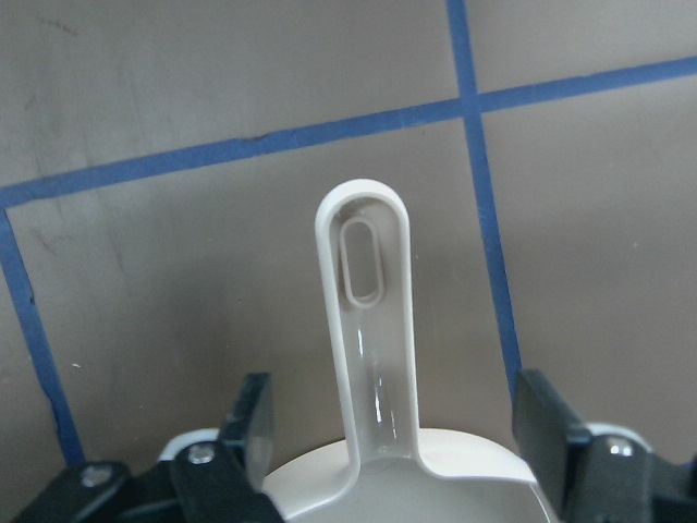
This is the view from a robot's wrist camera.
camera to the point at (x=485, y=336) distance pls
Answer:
28.0 cm from the camera.
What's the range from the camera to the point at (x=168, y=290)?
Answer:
25.6 cm, roughly.
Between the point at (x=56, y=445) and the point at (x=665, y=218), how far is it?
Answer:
Close to 34.8 cm.
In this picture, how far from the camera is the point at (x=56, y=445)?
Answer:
Around 25.8 cm.
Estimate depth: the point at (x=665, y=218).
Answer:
28.5 cm, roughly.
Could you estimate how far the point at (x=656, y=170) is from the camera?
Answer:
Roughly 28.1 cm from the viewpoint.
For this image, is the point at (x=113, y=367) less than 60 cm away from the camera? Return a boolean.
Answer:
True
